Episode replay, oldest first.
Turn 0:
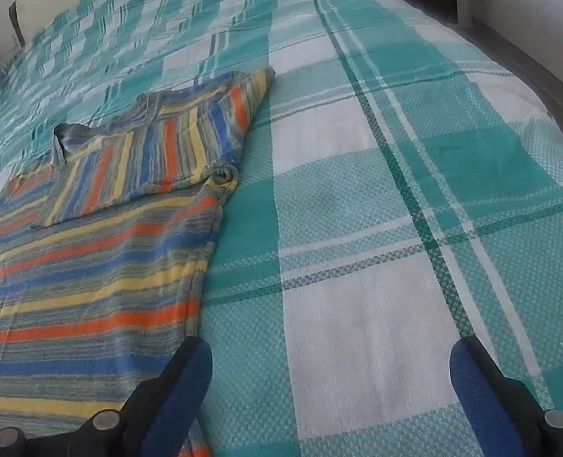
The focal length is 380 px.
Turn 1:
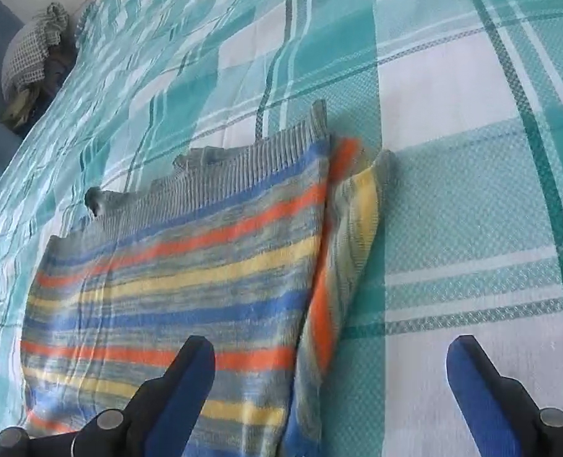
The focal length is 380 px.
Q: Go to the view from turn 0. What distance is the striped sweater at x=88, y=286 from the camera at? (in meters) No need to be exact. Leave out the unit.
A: 0.24
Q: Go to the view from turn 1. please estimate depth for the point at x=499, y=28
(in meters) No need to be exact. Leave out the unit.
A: 0.18
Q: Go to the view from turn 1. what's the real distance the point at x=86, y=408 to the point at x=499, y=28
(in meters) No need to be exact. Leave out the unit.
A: 0.39
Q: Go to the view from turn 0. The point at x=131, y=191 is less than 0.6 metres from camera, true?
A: yes
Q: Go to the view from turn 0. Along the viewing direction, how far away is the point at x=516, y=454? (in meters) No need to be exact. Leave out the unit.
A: 0.06
